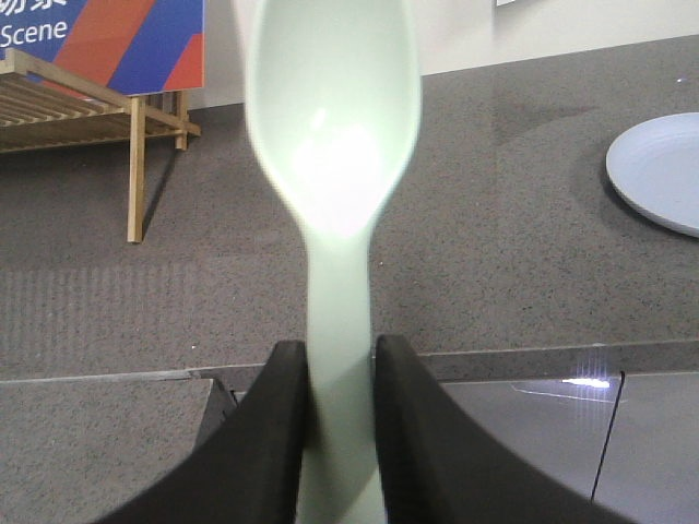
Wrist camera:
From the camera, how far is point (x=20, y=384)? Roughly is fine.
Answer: Around 58 centimetres
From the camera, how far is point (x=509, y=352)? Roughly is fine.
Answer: Around 50 centimetres
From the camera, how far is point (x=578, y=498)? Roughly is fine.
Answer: Around 6 centimetres
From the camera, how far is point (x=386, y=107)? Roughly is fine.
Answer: Around 13 centimetres
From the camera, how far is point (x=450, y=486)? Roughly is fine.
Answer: Around 7 centimetres
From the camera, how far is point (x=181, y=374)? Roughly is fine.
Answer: Around 55 centimetres
